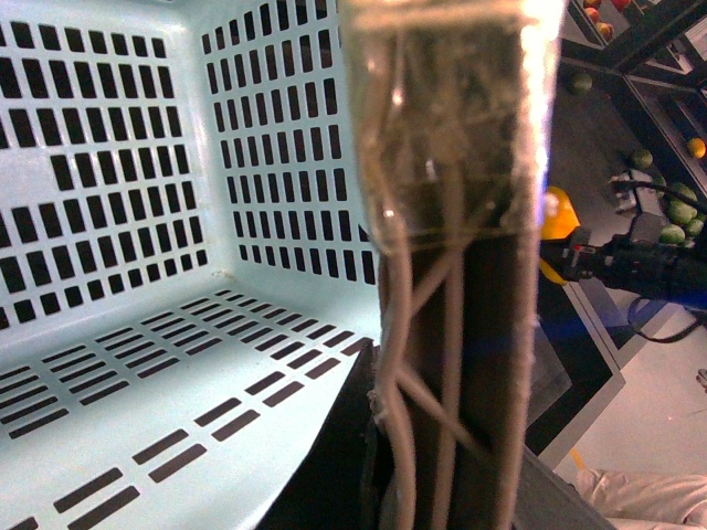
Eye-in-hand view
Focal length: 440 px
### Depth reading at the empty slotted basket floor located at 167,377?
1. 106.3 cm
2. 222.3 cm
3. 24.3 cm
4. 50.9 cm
3. 24.3 cm

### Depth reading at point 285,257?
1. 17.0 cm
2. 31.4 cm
2. 31.4 cm

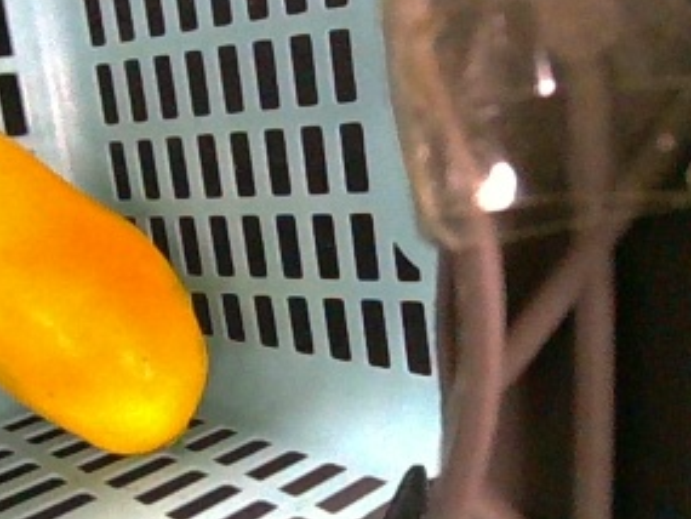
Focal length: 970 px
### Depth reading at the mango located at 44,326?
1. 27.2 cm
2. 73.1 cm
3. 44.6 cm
1. 27.2 cm

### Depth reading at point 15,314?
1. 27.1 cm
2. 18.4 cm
1. 27.1 cm

